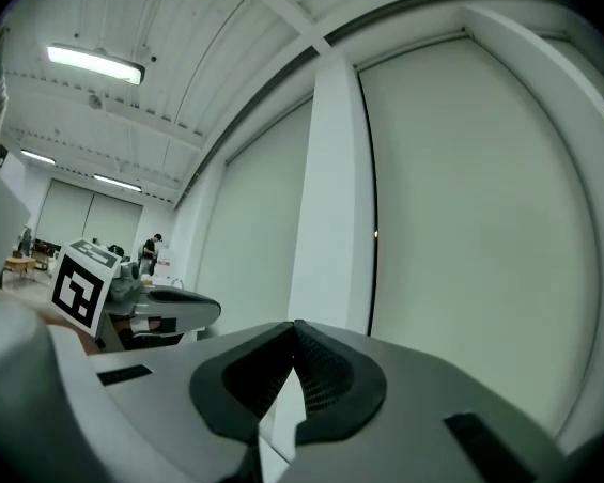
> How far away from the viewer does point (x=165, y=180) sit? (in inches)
123.4 in.
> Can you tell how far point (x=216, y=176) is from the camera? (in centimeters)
183.2 cm.
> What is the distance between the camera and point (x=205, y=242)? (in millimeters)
1738 mm.
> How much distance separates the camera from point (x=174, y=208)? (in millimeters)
4970 mm.
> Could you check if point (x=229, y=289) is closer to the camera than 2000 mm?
Yes.
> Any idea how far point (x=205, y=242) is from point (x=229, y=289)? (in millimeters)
928 mm.
